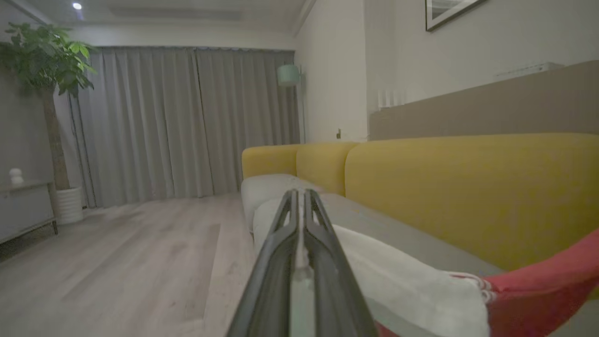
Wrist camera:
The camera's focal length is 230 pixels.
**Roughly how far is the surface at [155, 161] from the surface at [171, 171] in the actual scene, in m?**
0.25 meters

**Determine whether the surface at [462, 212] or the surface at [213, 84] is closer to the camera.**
the surface at [462, 212]

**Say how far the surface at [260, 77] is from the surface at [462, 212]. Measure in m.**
3.23 meters

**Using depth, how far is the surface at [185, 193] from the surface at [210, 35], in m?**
2.19 meters

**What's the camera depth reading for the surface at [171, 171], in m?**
3.13 meters

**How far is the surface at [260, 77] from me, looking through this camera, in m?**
3.31 meters

